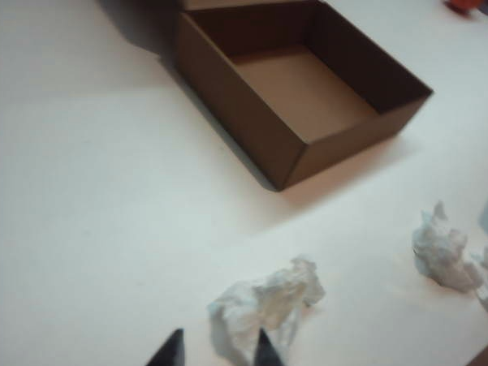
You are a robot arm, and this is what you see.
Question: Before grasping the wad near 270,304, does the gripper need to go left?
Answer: Nope.

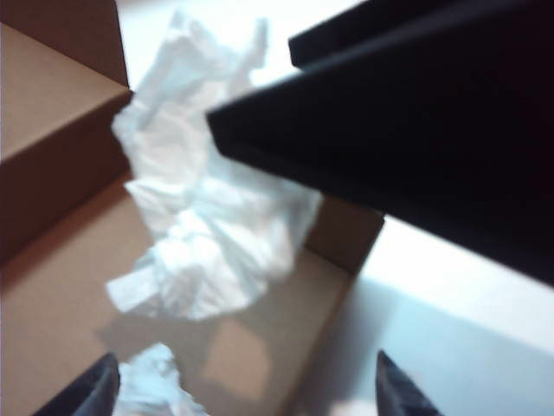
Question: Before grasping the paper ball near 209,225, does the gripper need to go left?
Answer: Yep.

